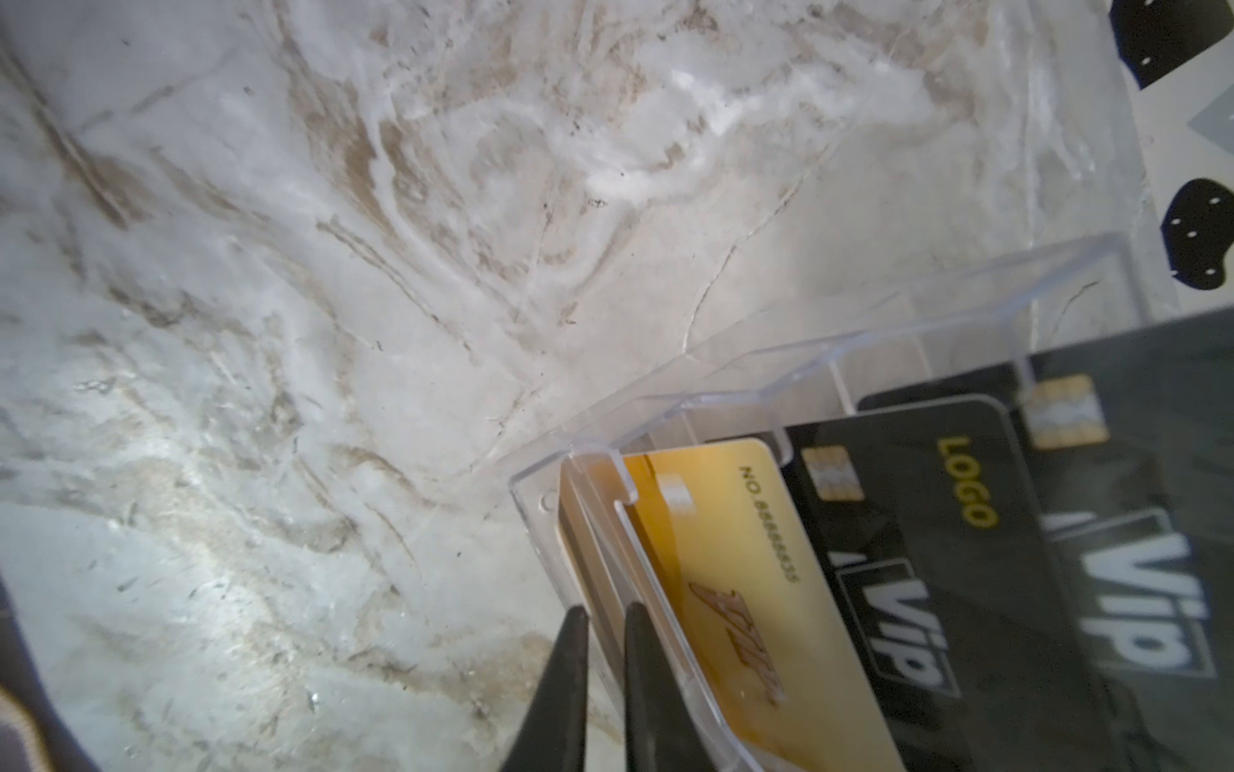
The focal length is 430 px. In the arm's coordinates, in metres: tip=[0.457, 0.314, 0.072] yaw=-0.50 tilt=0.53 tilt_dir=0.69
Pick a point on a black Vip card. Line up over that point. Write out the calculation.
Black Vip card: pixel (910, 491)
Where the gripper would land: (598, 613)
Offset right in the picture ~ 0.044 m
Offset up in the picture ~ 0.033 m
Picture right, in the arm's axes = (cos(yaw), sin(yaw)) = (cos(-0.50), sin(-0.50)) = (0.878, -0.479)
Picture up, in the arm's axes = (-sin(yaw), cos(yaw)) = (0.479, 0.878)
Move = offset right * picture right + offset up * picture up = 0.044 * (0.878, -0.479) + 0.033 * (0.479, 0.878) = (0.054, 0.008) m
New position = tip + move = (0.457, 0.314) + (0.054, 0.008) = (0.511, 0.322) m
Length of the move = sqrt(0.054**2 + 0.008**2) = 0.055 m
Lined up before the move (within 0.02 m)? 0.055 >= 0.02, so no
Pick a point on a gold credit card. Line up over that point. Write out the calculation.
Gold credit card: pixel (717, 523)
Where the gripper would land: (598, 613)
Offset right in the picture ~ 0.022 m
Offset up in the picture ~ 0.023 m
Picture right, in the arm's axes = (cos(yaw), sin(yaw)) = (cos(-0.50), sin(-0.50)) = (0.878, -0.479)
Picture up, in the arm's axes = (-sin(yaw), cos(yaw)) = (0.479, 0.878)
Move = offset right * picture right + offset up * picture up = 0.022 * (0.878, -0.479) + 0.023 * (0.479, 0.878) = (0.030, 0.010) m
New position = tip + move = (0.457, 0.314) + (0.030, 0.010) = (0.487, 0.324) m
Length of the move = sqrt(0.030**2 + 0.010**2) = 0.032 m
Lined up before the move (within 0.02 m)? 0.032 >= 0.02, so no
